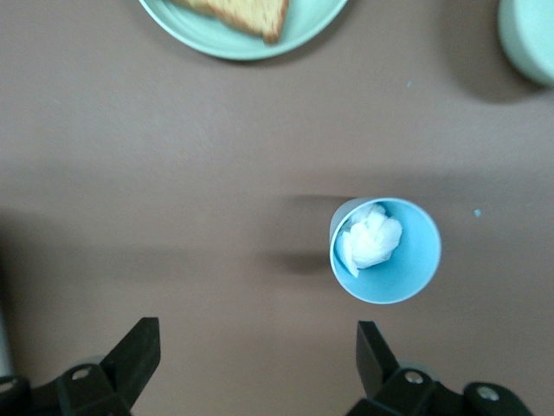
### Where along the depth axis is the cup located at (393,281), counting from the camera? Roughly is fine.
27 centimeters.

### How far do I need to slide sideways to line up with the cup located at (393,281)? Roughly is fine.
Right 10 centimeters.

